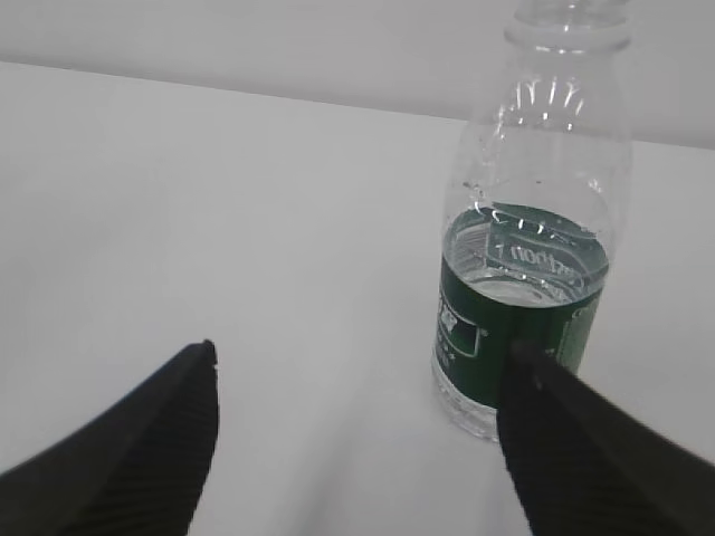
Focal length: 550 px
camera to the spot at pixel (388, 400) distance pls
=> Roughly 0.244 metres from the viewpoint.
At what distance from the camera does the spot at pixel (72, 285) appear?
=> That's 0.315 metres.
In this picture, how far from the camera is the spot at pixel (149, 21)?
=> I'd say 0.553 metres.
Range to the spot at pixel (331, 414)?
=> 0.239 metres.
